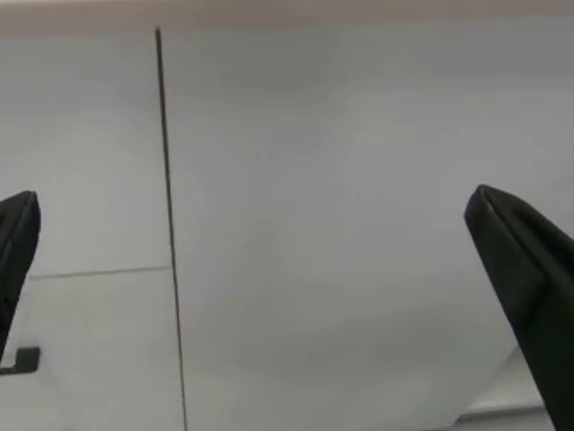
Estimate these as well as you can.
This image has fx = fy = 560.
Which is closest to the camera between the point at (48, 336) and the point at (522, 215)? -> point at (522, 215)
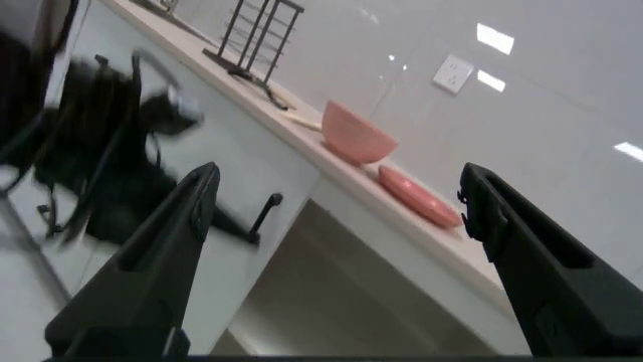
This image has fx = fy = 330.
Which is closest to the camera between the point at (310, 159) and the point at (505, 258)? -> point at (505, 258)
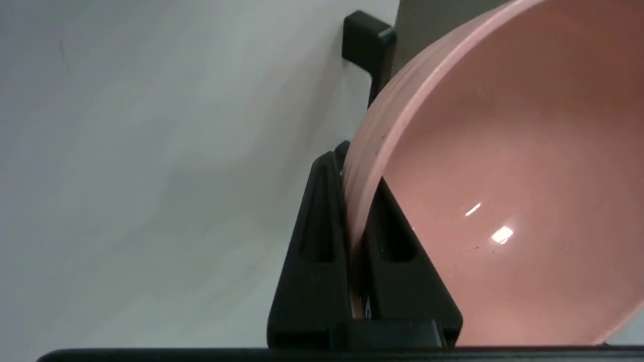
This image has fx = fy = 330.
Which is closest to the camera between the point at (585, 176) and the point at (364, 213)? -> point at (364, 213)
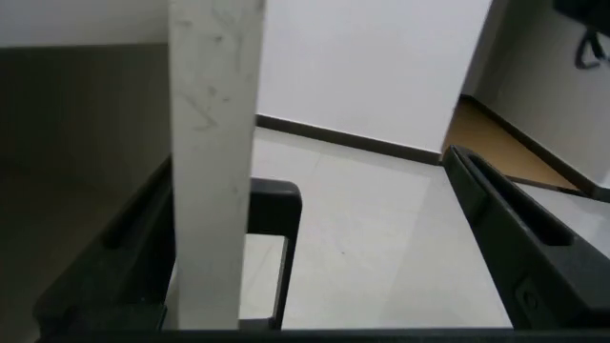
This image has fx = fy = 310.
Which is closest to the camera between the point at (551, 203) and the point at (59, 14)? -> point at (59, 14)
